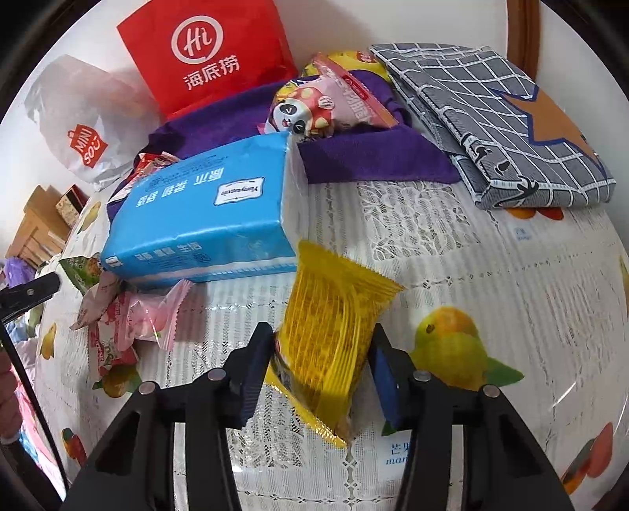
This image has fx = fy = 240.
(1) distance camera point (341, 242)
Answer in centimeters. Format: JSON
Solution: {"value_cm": 16.0}
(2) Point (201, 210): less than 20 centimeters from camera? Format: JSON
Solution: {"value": true}
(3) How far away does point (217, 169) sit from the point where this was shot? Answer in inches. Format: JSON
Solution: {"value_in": 5.1}
